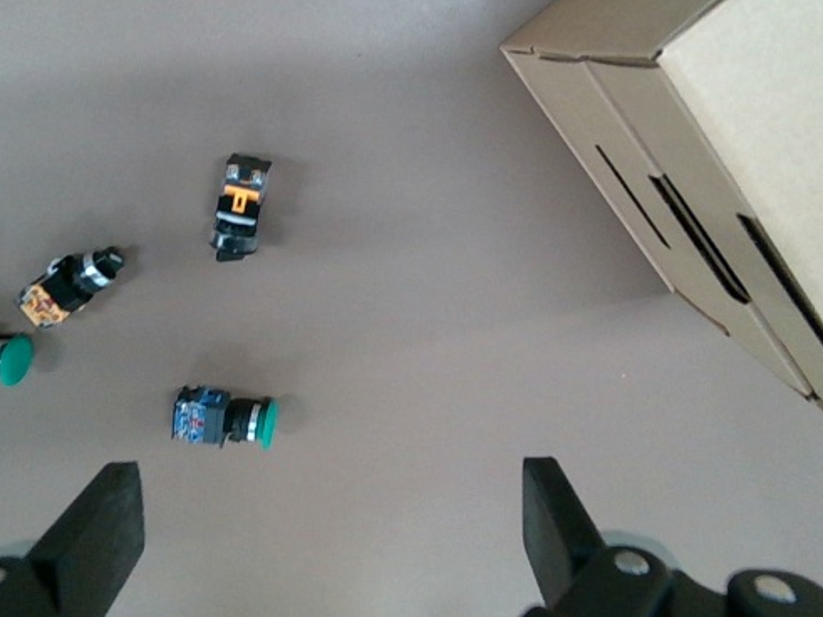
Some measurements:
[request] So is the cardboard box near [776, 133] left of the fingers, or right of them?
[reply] Right
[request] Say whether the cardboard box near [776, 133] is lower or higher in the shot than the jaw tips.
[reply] Higher
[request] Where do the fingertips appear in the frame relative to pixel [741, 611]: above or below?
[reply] Above
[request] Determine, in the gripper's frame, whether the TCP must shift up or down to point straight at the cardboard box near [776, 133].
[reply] Up
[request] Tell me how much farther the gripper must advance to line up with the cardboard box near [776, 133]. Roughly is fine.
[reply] 7 cm
